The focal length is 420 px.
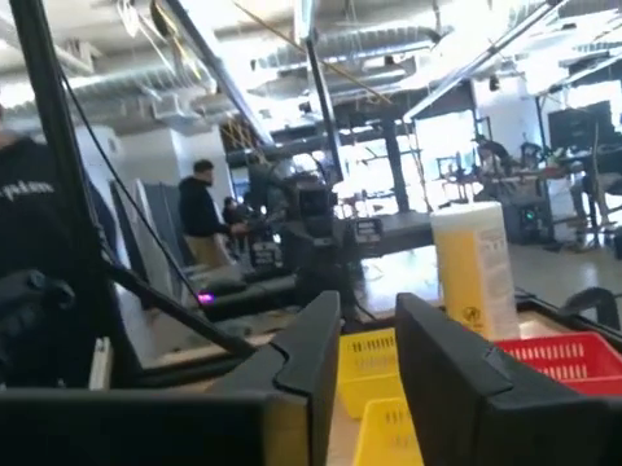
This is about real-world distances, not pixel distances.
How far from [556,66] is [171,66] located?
3.854 metres

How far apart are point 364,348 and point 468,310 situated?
16.5cm

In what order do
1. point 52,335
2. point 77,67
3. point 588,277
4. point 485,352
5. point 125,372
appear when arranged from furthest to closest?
point 77,67, point 588,277, point 52,335, point 125,372, point 485,352

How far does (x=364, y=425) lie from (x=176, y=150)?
14.183ft

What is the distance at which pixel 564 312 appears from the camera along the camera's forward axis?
62.6 cm

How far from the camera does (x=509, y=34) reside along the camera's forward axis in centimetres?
395.8

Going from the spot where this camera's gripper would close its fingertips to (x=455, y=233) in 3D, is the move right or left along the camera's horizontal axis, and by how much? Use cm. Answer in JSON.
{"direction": "right", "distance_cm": 19.5}

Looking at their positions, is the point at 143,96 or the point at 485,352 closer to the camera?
the point at 485,352

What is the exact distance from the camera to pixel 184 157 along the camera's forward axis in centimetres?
436.6

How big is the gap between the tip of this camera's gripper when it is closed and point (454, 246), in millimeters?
540

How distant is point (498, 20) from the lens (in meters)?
4.001

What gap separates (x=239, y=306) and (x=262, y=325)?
10.1 centimetres

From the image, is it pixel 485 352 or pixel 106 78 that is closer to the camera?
pixel 485 352

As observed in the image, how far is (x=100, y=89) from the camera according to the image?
4.076 m

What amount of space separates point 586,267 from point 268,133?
10.711ft

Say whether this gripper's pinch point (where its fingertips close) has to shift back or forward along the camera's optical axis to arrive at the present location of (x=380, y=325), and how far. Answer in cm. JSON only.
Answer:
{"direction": "forward", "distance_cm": 66.0}

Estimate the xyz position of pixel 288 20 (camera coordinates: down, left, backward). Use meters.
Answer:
(-1.837, 0.191, -3.652)

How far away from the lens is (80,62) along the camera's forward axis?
11.952ft

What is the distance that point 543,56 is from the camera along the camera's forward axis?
14.042 ft

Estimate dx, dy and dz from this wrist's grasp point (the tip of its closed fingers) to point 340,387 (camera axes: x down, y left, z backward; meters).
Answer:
(0.163, -0.018, -0.384)

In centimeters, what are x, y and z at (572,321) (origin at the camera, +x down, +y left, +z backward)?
(13.5, -39.6, -61.4)

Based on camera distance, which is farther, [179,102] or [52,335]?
[179,102]

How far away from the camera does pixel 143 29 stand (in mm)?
3434

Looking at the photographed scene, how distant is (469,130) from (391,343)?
4.149 meters

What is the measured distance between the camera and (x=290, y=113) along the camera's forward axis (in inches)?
178.27

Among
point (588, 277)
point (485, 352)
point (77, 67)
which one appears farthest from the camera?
point (77, 67)

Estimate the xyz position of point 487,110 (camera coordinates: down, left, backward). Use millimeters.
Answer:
(-1283, -1858, -4323)
